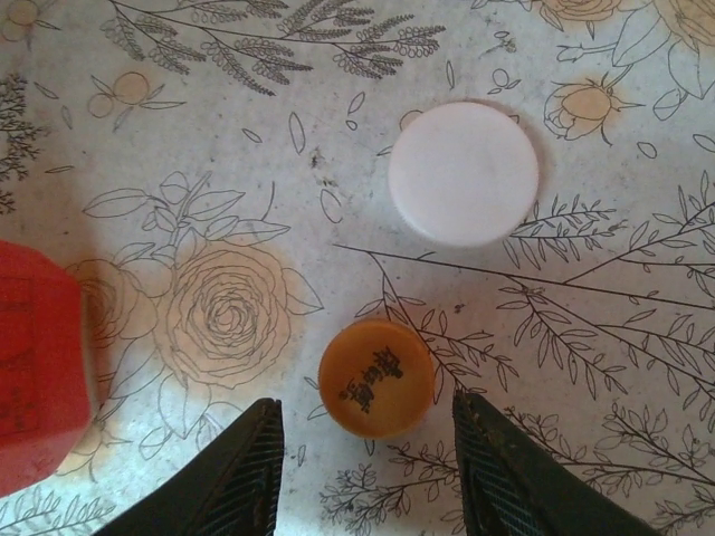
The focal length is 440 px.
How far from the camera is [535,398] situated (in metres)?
0.115

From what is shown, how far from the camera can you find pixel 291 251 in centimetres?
12.4

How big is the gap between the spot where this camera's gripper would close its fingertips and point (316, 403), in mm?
27

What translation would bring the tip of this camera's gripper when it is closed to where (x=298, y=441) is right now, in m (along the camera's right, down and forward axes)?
(-0.018, 0.014, 0.022)

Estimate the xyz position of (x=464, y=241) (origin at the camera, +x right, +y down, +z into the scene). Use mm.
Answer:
(27, -8, 111)

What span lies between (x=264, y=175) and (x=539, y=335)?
8.9 centimetres

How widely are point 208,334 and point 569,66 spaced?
12.9 cm

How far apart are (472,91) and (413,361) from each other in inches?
3.12

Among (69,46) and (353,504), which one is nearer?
(353,504)

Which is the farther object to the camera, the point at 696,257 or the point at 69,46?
the point at 69,46

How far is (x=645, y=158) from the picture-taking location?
0.120 metres

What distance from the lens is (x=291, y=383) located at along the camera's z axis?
0.120m

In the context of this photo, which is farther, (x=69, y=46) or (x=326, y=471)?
(x=69, y=46)

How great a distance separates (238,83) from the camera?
13.2 centimetres

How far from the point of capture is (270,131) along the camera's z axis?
12.9 centimetres

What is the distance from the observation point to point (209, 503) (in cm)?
5.5

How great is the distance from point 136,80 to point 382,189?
8.5cm

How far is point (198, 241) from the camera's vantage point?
12.7cm

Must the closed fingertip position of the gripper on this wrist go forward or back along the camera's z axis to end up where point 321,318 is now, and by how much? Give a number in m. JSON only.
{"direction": "forward", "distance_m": 0.026}

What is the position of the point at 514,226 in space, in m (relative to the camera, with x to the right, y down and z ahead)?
(0.039, -0.012, 0.110)

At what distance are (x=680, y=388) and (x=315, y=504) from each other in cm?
10.1

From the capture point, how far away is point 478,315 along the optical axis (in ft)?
0.389

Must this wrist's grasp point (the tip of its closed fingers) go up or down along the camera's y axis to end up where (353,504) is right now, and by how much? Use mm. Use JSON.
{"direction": "down", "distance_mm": 30}

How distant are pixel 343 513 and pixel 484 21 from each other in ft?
0.476

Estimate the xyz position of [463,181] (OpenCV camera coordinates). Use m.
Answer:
(0.027, -0.023, 0.112)
